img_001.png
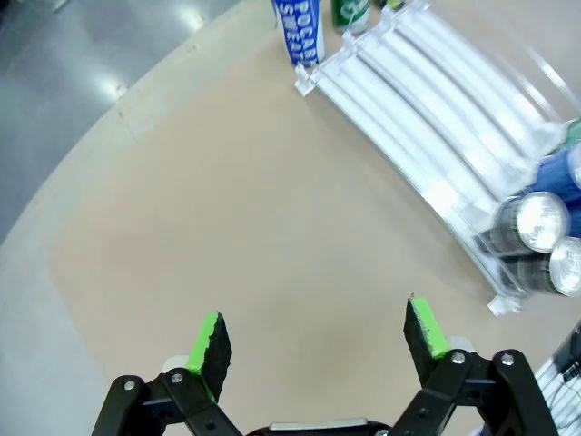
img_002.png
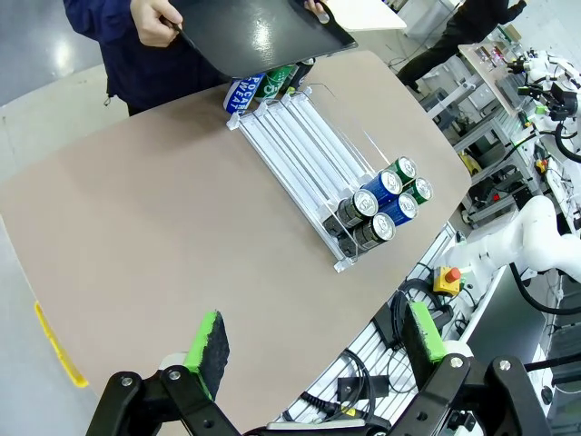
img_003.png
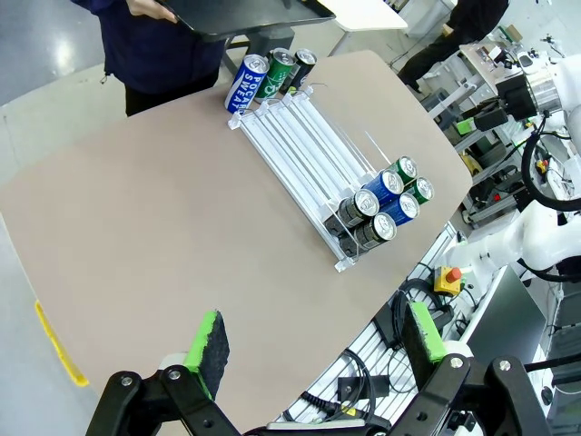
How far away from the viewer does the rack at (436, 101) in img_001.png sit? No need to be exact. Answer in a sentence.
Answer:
Its depth is about 36 cm.
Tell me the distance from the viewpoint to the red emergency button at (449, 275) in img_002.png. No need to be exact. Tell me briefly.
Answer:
Roughly 87 cm from the viewpoint.
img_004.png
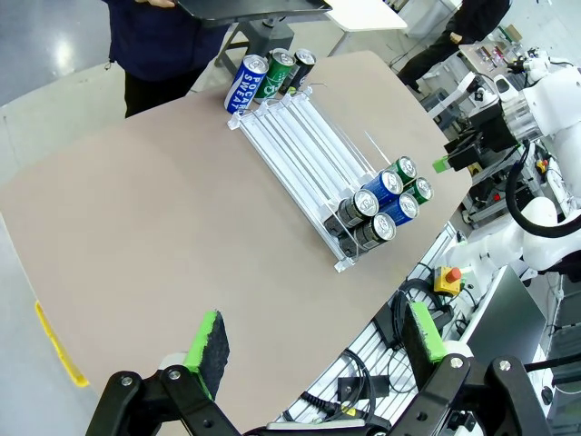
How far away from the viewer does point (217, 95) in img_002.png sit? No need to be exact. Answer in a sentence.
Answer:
The depth is 67 cm.
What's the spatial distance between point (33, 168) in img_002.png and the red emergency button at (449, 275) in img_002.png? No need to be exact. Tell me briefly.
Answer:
Straight line: 104 cm.
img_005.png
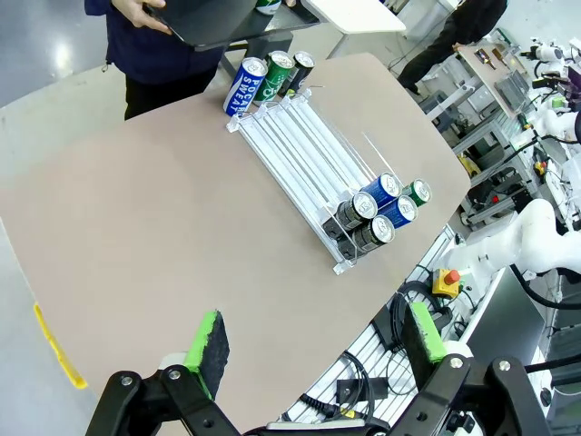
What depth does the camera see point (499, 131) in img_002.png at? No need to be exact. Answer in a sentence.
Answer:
I'd say 191 cm.
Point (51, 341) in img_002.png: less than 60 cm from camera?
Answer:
nope
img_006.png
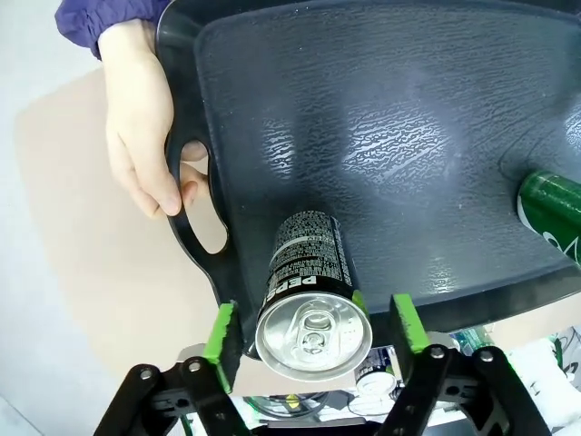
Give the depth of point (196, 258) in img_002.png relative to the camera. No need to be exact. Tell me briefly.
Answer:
Approximately 53 cm.
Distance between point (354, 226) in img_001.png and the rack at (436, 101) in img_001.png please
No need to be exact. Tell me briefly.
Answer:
About 19 cm, straight-line.
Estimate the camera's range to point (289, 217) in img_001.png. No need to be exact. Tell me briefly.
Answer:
Approximately 38 cm.
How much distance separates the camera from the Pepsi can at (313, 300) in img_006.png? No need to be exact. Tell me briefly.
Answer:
Estimated at 13 cm.
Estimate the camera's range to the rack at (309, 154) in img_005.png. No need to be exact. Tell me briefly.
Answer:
72 cm from the camera.
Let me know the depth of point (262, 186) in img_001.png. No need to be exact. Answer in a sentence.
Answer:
I'd say 39 cm.
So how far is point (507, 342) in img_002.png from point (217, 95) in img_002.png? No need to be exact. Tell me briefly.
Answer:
Best guess: 119 cm.
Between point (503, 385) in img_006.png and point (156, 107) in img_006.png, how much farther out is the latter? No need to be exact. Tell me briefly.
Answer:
12 cm, approximately.
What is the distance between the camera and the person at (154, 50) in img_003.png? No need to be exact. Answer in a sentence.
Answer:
The depth is 61 cm.
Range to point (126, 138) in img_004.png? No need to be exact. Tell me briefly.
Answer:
About 55 cm from the camera.
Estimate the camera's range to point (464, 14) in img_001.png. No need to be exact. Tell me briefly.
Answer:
About 38 cm from the camera.
